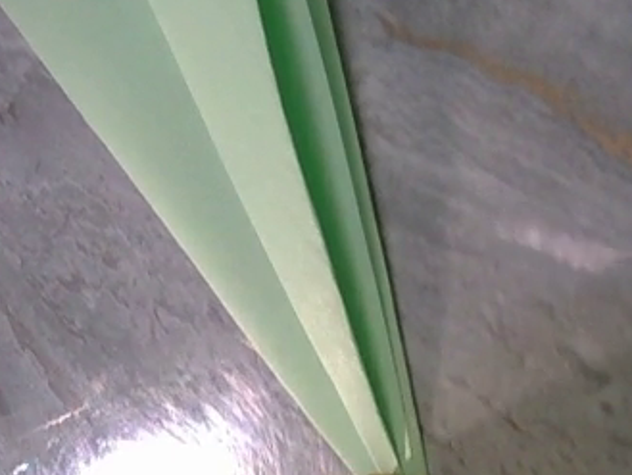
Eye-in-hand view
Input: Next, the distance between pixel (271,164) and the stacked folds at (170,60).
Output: The Euclidean distance from pixel (271,164) to the stacked folds at (170,60) measures 2.4cm.
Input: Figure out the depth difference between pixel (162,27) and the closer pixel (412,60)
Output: Depth-wise, pixel (162,27) exceeds pixel (412,60) by 3.2cm.
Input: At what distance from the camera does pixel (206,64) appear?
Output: Pixel (206,64) is at a depth of 9.6cm.
